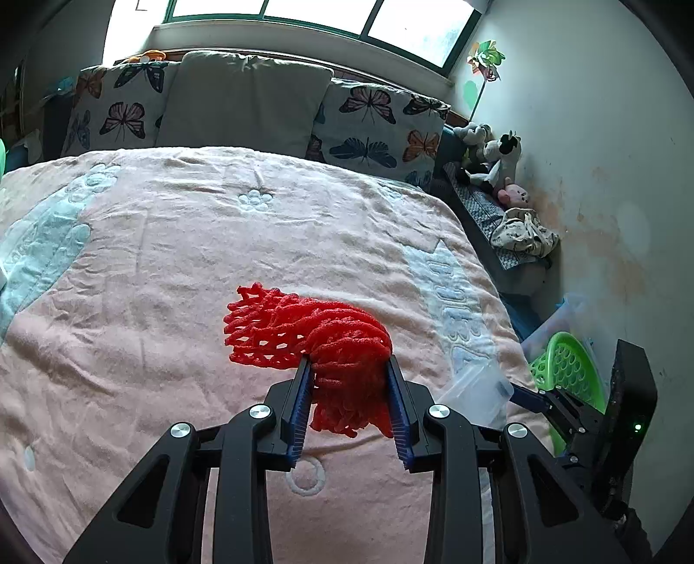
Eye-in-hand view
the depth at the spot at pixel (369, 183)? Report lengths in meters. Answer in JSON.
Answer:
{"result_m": 0.380}
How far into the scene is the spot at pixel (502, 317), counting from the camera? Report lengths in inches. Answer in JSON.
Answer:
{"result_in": 12.1}
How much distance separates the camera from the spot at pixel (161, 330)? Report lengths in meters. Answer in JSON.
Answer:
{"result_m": 0.162}
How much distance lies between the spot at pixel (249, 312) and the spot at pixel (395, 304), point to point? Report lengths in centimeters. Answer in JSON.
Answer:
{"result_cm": 16.3}
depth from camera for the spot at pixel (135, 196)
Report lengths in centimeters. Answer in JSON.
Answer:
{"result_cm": 22.6}
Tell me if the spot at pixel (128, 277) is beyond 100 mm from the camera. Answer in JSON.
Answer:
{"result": true}
